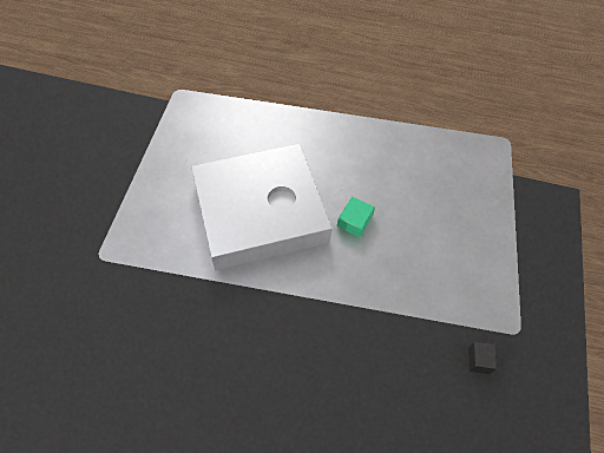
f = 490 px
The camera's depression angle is 58°.
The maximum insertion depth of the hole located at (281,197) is 1.0 centimetres.
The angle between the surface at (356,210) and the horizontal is 0°.
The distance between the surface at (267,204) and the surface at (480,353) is 30.6 centimetres.
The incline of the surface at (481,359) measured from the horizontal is 2°.
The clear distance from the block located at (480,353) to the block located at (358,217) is 18.7 centimetres.
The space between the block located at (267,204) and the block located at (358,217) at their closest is 1.6 centimetres.
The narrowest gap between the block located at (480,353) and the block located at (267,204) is 20.9 centimetres.
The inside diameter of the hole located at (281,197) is 3.7 centimetres.
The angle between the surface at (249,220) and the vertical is 90°.
